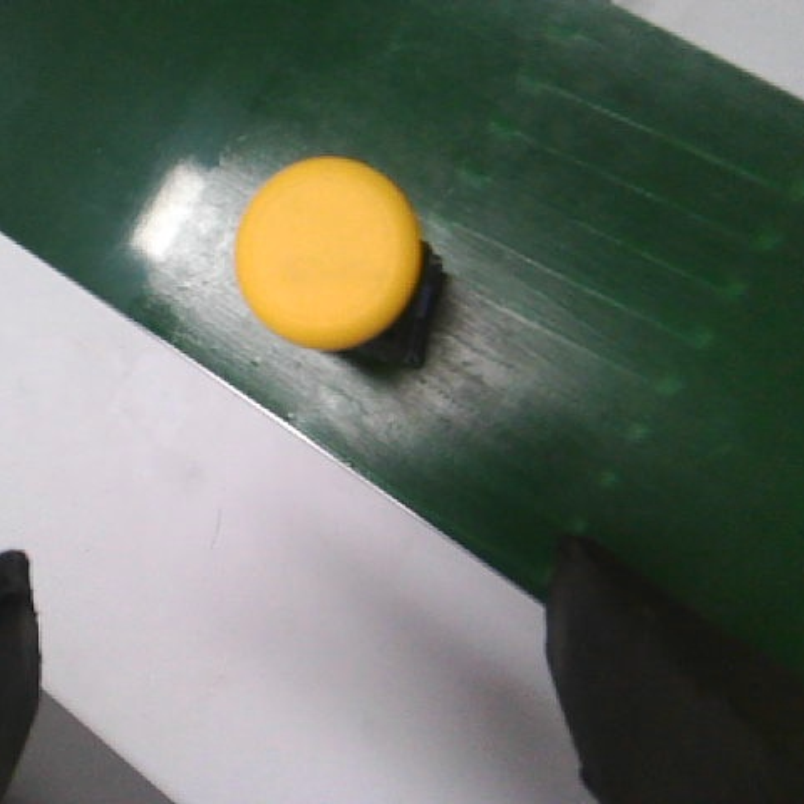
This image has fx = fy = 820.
From the fingertips, the distance to the yellow button at <329, 258> comes to 7cm.
